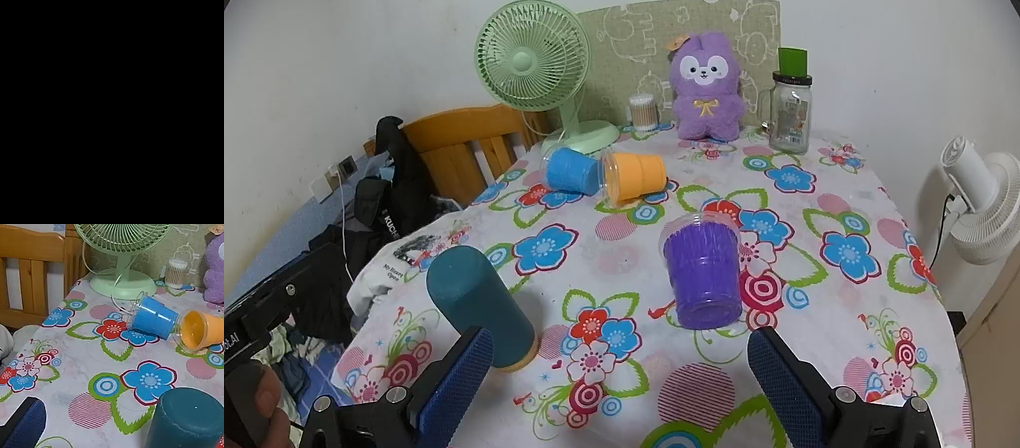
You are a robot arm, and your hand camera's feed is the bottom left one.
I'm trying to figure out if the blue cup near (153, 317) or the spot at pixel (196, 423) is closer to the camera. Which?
the spot at pixel (196, 423)
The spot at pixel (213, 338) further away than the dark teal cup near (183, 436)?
yes
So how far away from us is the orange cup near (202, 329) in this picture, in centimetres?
42.1 cm
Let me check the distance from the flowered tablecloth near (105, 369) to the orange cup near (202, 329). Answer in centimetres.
18.2 cm
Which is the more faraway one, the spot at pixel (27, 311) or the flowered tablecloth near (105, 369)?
the spot at pixel (27, 311)
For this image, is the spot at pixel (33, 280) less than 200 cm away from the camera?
yes
